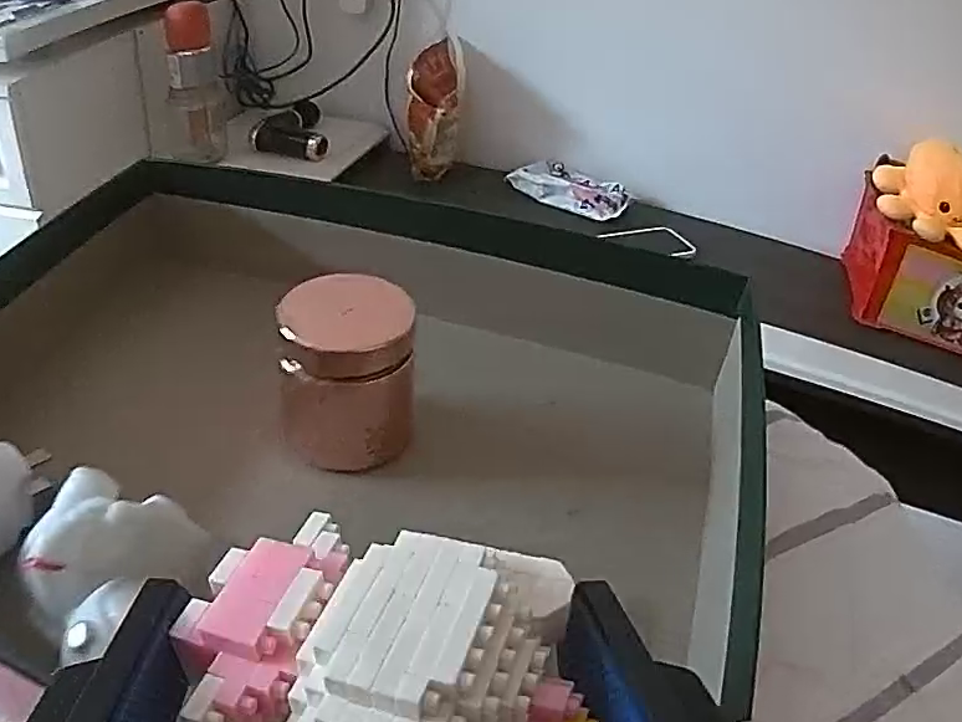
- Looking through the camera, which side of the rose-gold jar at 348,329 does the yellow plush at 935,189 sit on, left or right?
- Right
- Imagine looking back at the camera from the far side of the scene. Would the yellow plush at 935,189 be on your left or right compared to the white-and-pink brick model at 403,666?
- Left
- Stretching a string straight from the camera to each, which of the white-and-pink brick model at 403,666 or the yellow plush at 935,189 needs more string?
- The yellow plush
